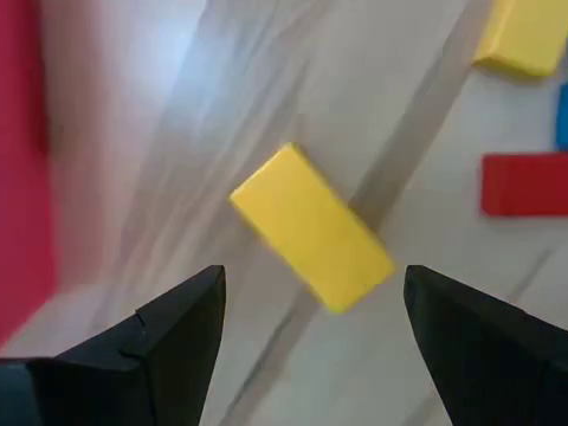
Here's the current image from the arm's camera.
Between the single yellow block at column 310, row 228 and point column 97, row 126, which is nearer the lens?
The single yellow block at column 310, row 228
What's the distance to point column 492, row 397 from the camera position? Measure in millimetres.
70 millimetres
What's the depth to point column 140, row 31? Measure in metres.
0.150 metres
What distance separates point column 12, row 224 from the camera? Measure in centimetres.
13.8 centimetres
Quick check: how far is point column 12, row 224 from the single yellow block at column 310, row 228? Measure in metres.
0.110 metres
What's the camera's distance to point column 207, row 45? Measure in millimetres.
151 millimetres
